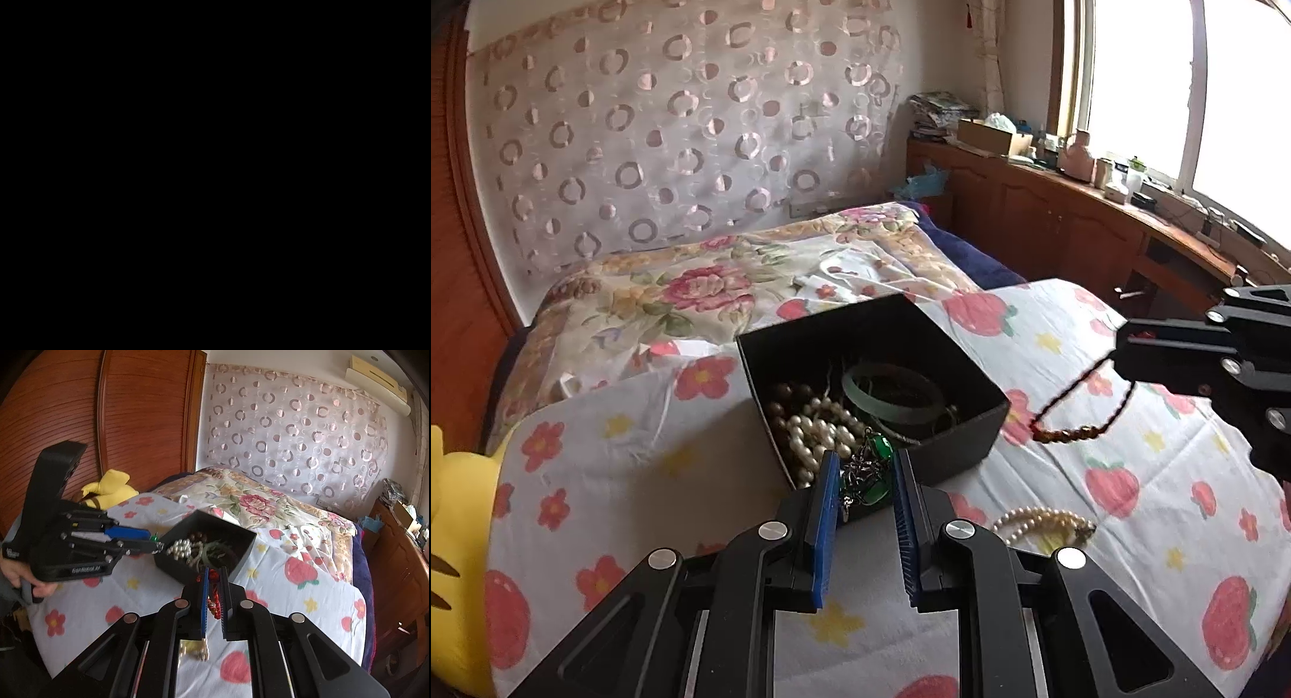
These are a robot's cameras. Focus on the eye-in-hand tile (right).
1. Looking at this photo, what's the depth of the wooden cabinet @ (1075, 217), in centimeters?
118.5 centimeters.
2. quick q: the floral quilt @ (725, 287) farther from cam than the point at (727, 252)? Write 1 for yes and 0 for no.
0
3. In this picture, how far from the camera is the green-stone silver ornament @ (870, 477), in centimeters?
13.0 centimeters.
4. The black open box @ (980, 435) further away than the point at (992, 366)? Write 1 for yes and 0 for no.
0
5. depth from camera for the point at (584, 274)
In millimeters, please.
933 millimeters.
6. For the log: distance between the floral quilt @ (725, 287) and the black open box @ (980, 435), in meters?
0.881 meters.
